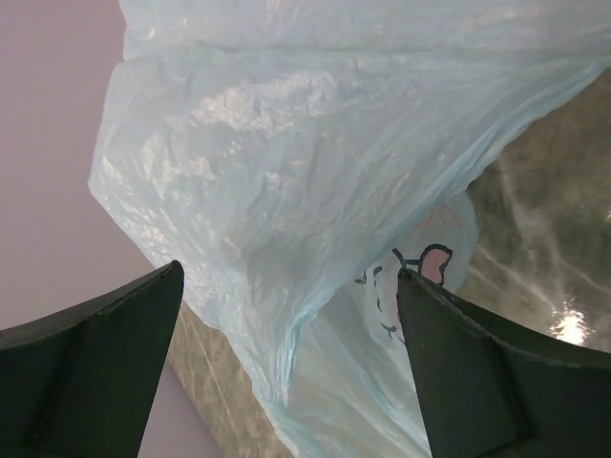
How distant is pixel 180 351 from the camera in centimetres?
54.8

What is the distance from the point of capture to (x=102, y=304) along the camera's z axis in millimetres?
101

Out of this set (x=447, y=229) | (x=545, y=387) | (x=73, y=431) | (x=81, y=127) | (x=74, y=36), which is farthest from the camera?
(x=81, y=127)

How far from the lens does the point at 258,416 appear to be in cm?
39.1

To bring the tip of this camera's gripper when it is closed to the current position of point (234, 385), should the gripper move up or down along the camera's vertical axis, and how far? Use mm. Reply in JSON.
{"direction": "down", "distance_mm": 159}

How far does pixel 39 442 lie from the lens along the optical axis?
0.074m

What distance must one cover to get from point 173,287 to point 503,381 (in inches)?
4.39

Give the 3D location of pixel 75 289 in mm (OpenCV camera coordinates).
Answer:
(-313, 80, 507)

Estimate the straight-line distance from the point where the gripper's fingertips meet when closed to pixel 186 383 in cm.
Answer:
46.7

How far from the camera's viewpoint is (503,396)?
0.233ft

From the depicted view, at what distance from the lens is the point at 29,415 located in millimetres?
69

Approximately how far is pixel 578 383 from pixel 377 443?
238mm

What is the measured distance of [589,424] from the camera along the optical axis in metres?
0.054

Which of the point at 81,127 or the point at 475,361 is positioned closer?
the point at 475,361

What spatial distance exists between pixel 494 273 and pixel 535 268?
2.1cm

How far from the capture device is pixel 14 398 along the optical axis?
65mm

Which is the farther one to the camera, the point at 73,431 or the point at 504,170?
the point at 504,170

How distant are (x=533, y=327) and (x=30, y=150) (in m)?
0.505

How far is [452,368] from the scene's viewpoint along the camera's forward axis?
9.6 cm

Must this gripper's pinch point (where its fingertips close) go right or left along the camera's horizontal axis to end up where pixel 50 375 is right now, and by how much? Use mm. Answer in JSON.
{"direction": "left", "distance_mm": 45}

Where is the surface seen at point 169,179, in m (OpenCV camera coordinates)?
(-0.079, -0.030, 0.219)

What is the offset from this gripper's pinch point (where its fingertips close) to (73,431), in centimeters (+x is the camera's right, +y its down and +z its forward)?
(-4.5, 2.7, -6.8)

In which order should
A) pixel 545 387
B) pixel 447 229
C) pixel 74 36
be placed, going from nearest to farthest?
1. pixel 545 387
2. pixel 447 229
3. pixel 74 36

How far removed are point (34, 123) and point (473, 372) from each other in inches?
19.50

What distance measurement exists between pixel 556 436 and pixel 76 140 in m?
0.513

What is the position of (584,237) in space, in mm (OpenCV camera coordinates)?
(127, 3, 167)
